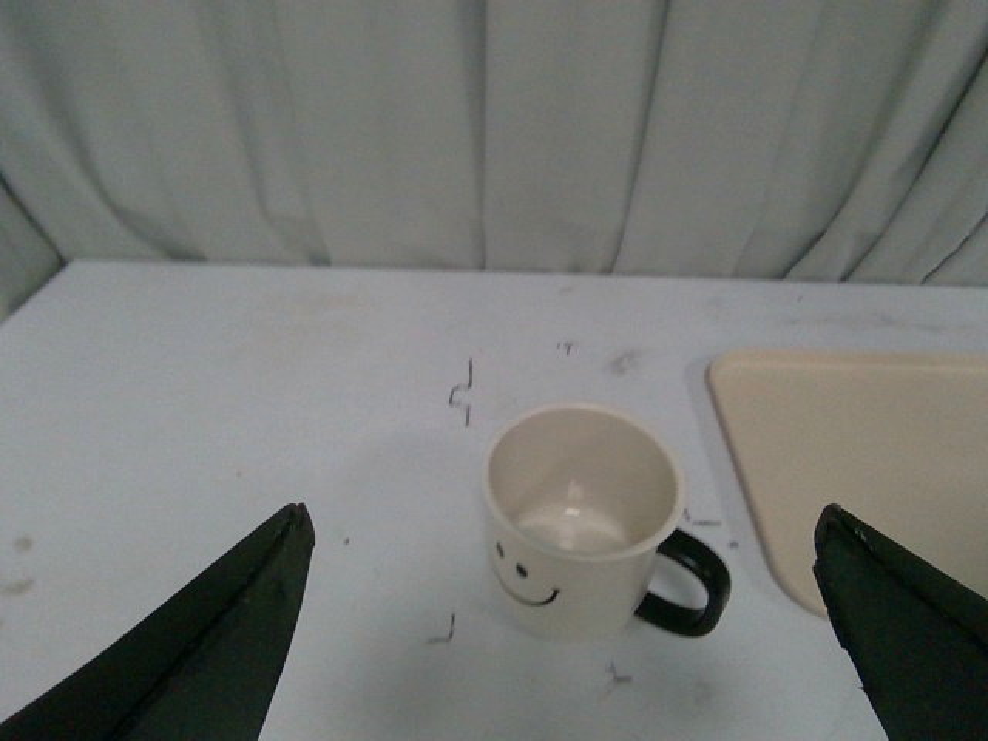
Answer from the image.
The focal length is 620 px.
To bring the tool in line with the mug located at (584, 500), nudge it right.
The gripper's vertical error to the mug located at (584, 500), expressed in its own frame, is 7.0 in down.
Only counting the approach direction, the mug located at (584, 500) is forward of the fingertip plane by 8.1 in.
